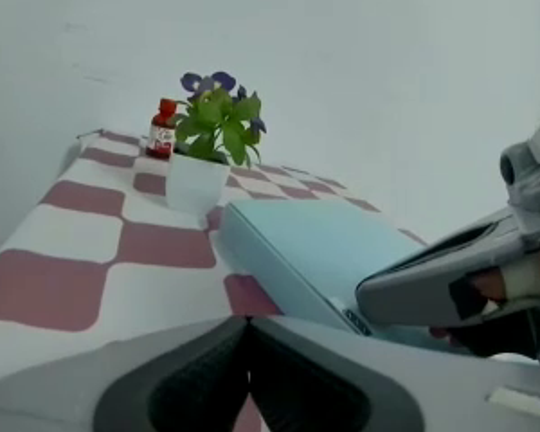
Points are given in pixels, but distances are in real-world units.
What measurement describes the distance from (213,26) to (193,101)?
397 millimetres

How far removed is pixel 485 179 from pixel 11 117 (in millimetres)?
1895

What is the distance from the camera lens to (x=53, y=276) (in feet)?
0.491

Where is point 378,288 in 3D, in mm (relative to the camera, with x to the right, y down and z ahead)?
(64, 43, 154)

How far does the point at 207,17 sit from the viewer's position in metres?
0.484

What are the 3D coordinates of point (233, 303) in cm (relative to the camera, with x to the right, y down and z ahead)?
(-2.7, 6.6, 19.9)

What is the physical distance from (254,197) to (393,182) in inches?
27.73

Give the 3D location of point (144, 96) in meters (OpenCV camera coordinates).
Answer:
(-0.270, -0.258, 0.517)

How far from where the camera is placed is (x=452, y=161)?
41.15 inches

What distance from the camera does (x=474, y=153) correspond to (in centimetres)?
109.8

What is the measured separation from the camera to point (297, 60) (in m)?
0.607

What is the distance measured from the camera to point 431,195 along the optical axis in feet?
3.561

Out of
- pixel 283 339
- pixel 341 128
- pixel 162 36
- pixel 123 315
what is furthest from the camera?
pixel 341 128

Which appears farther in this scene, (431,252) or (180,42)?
(180,42)

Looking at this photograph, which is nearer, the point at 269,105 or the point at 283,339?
the point at 283,339

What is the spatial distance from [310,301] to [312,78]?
621 mm

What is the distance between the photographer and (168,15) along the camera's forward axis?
0.452 meters

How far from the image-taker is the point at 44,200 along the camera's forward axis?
0.215 m

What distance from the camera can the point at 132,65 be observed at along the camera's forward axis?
47.5 cm

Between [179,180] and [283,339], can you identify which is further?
[179,180]

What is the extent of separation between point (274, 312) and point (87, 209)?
19.9 centimetres

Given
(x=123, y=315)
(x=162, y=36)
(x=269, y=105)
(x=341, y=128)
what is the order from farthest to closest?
(x=341, y=128), (x=269, y=105), (x=162, y=36), (x=123, y=315)

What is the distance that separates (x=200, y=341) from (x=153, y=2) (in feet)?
2.048
